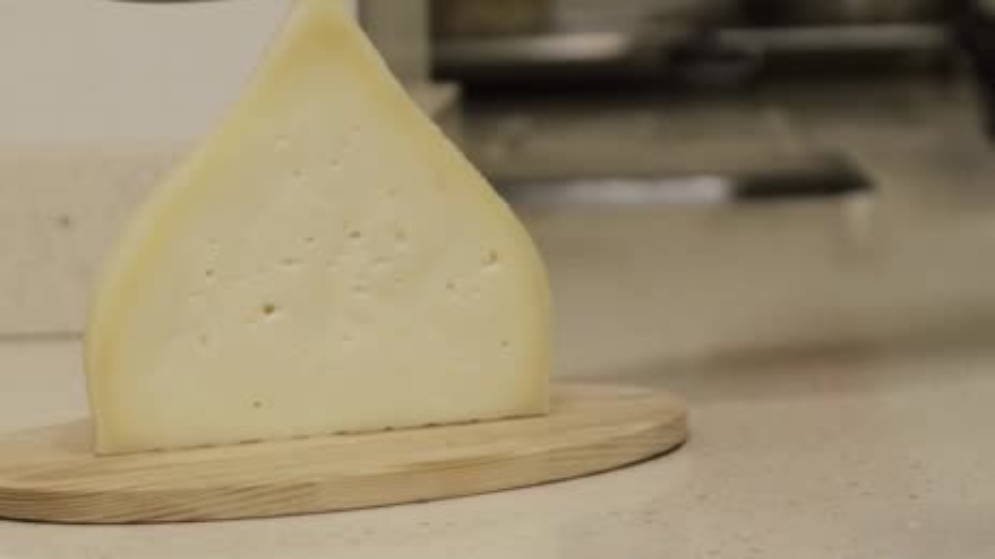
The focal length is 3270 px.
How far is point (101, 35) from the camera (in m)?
1.315
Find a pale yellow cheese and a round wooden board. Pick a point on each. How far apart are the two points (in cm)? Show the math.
Pale yellow cheese: at (318, 270), depth ≈ 103.2 cm
Round wooden board: at (307, 463), depth ≈ 100.5 cm
Gap in the image plane ≈ 5.9 cm
Depth gap = 103.2 - 100.5 = 2.7 cm
Straight-line distance = sqrt(gap in the image plane^2 + depth gap^2) = sqrt(5.9^2 + 2.7^2) = 6.5 cm
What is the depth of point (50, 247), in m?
1.304
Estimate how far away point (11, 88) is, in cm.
132.1
